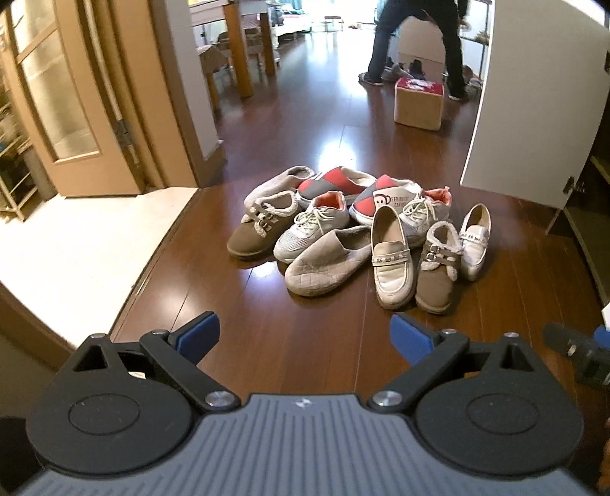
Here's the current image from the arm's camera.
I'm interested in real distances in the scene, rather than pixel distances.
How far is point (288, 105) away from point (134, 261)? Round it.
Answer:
4 feet
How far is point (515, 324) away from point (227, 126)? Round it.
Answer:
5 feet
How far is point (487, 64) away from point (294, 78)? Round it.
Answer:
6 feet
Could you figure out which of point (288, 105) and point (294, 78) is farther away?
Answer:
point (294, 78)
